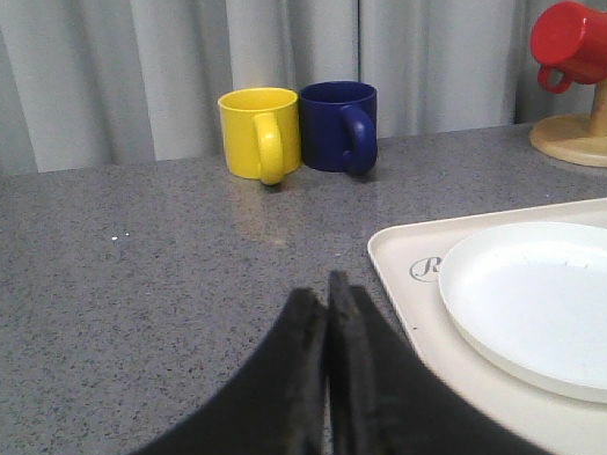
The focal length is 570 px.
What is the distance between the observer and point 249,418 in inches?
2.75

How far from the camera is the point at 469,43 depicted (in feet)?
2.208

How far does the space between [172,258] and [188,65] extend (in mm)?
267

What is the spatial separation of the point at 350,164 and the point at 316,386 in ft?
1.714

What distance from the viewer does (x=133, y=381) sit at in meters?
0.373

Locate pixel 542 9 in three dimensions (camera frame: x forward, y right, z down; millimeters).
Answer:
(676, 293, -266)

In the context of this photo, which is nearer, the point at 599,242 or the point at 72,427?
the point at 72,427

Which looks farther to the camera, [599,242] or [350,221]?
[350,221]

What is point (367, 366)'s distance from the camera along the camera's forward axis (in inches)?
3.27

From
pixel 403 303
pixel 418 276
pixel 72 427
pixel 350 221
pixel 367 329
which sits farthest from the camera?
pixel 350 221

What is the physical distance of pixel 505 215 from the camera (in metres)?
0.501

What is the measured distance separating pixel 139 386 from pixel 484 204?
35.2cm

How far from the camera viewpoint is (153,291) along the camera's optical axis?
458 millimetres

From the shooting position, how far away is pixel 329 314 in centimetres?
11.1

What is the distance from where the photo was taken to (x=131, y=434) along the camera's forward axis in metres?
0.336

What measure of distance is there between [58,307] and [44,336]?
34mm

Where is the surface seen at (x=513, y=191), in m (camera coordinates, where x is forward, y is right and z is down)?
(0.563, 0.211, -0.036)

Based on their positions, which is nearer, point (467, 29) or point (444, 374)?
point (444, 374)

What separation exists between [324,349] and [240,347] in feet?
0.967

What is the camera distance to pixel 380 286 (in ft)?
1.450

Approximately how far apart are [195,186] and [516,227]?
0.337 metres

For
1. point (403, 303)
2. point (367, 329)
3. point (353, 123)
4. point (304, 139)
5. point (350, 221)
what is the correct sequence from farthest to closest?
point (304, 139), point (353, 123), point (350, 221), point (403, 303), point (367, 329)

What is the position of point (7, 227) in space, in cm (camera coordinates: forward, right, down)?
(57.0, -28.8, -0.1)
